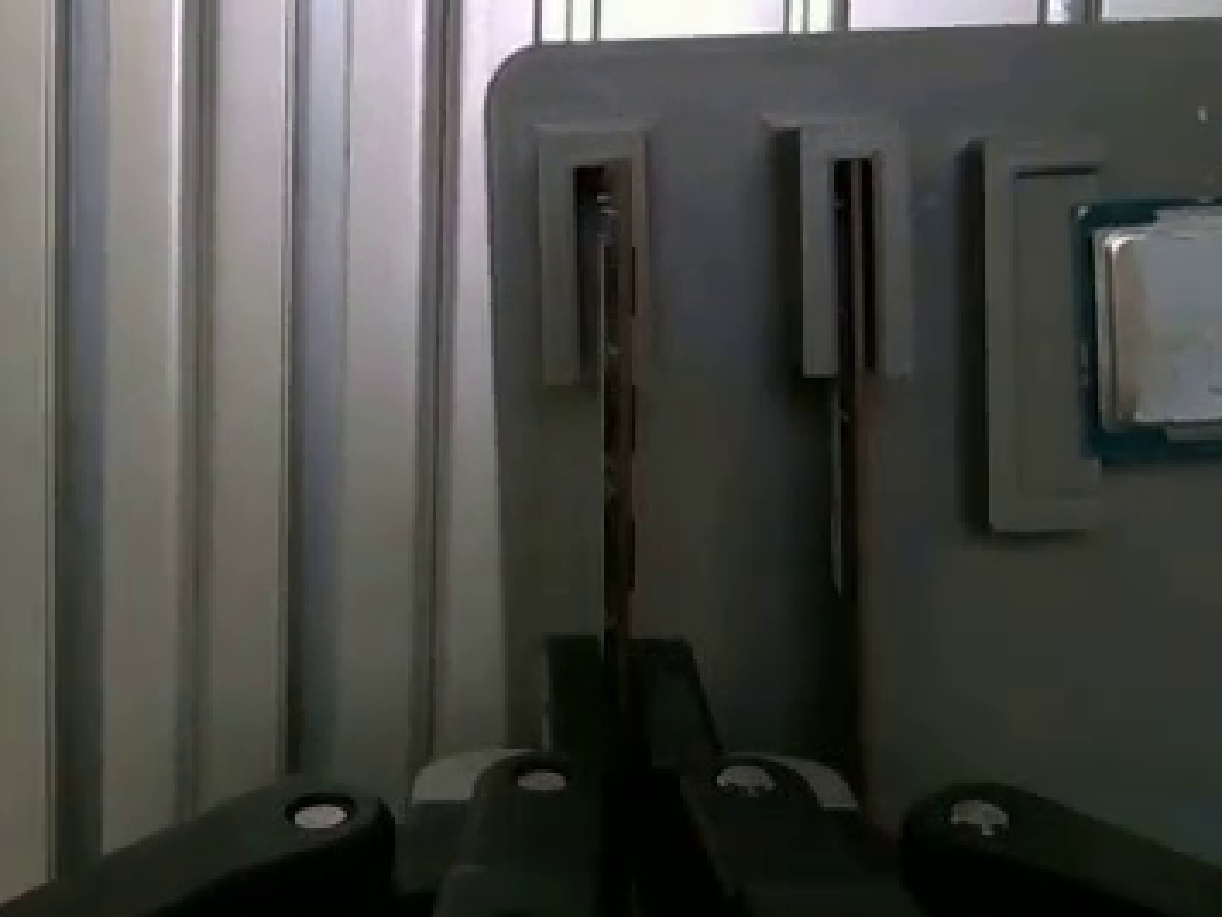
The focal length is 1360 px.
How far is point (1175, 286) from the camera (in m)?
0.191
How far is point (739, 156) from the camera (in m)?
0.204
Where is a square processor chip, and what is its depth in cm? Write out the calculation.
Position in the image: (1206, 297)
Edge pixels: (1204, 199), (1211, 449)
Apparent size = √((1211 − 1204)² + (449 − 199)²) = 250 px
Actual size ≈ 3.6 cm
Distance = focal length × actual size ÷ apparent size = 1360 × 3.6 ÷ 250 = 19.6 cm
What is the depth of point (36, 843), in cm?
22.7
